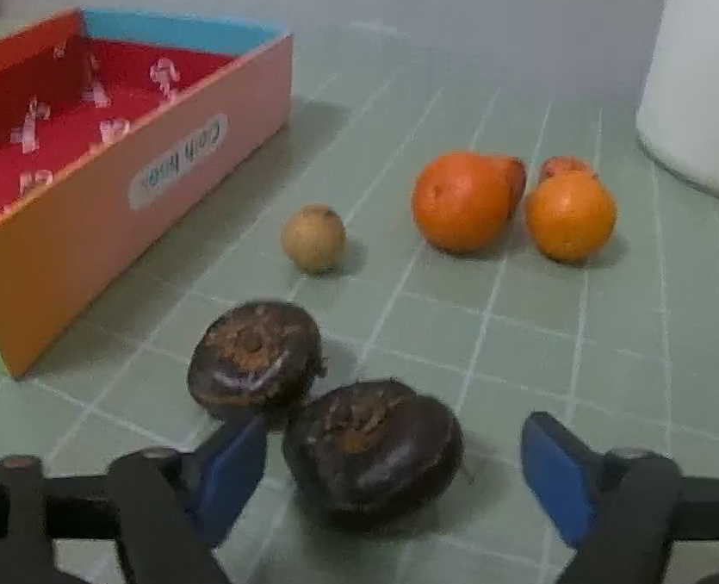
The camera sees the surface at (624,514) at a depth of 7 centimetres.
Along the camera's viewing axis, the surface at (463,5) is 46 centimetres out.
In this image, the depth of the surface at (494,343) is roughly 23 centimetres.
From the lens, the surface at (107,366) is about 21 centimetres away.
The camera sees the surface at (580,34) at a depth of 44 centimetres.
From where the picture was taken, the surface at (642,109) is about 37 centimetres away.
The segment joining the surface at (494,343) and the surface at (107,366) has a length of 14 centimetres.
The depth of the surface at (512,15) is 45 centimetres.
